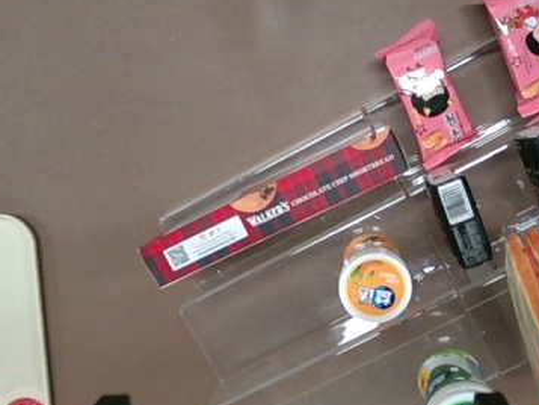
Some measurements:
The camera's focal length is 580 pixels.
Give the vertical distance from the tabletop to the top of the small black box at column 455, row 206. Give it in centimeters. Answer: approx. 14.4 cm
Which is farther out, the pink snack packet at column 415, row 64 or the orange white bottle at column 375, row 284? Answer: the pink snack packet
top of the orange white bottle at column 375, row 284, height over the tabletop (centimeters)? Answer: approx. 17.2 cm
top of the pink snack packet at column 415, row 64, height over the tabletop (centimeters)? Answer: approx. 6.6 cm
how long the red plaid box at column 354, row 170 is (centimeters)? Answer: approx. 23.7 cm
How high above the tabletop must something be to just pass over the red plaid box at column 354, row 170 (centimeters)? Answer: approx. 11.2 cm
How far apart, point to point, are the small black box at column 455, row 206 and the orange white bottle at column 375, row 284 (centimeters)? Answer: approx. 8.8 cm
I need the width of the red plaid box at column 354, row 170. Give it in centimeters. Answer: approx. 4.1 cm
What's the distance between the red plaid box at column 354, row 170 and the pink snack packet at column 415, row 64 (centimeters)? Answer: approx. 11.5 cm
